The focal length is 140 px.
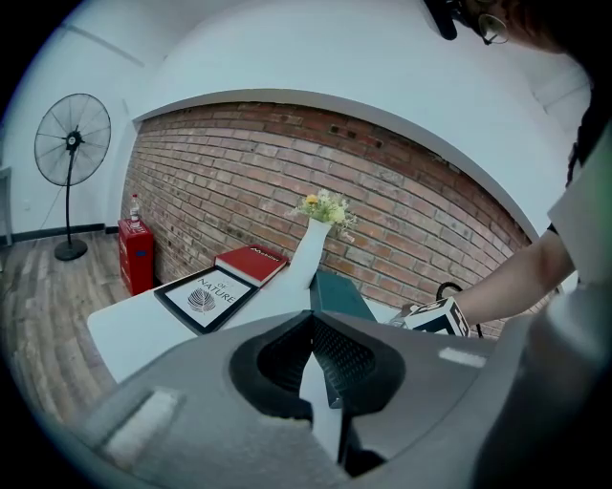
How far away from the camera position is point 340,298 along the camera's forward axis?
1.226ft

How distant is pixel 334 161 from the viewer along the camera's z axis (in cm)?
54.1

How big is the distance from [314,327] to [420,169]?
0.703 metres

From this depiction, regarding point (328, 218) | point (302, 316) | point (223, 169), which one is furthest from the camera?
point (223, 169)

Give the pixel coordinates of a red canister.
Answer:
[135,252]

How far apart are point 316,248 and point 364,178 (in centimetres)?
34.5

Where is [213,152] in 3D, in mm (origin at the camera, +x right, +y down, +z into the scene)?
(-515, -495, 641)

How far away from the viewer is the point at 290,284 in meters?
0.480

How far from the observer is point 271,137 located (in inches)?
22.61

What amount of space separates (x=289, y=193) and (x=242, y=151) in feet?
1.124

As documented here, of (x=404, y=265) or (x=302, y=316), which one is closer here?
(x=302, y=316)

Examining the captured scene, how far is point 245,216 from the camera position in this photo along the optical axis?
0.642 metres

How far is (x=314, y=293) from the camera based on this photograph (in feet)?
1.357

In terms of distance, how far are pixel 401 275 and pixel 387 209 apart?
28.3 cm

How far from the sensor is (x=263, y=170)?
0.600 metres

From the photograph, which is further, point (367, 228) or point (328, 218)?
point (367, 228)

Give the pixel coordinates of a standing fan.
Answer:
(72,143)

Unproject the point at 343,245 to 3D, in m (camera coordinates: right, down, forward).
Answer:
(0.149, 0.018, 0.574)

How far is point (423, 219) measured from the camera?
1.633ft
